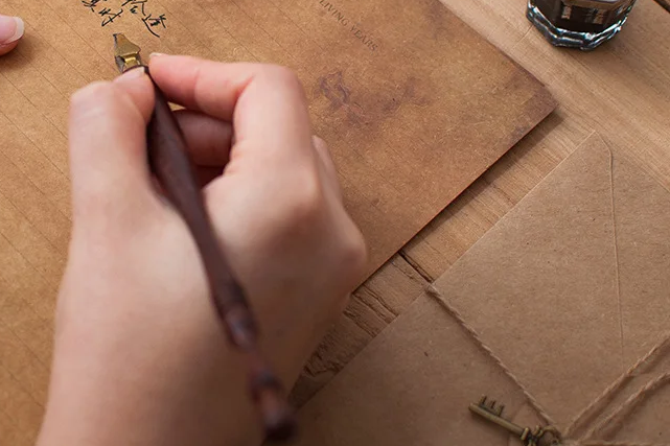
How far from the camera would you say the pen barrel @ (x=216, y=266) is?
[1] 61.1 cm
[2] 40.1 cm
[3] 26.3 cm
[2] 40.1 cm

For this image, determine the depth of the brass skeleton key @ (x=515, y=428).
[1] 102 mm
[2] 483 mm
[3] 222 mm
[2] 483 mm

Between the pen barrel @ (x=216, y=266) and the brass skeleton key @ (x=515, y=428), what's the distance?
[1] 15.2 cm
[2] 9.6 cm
[1] 15.2 cm

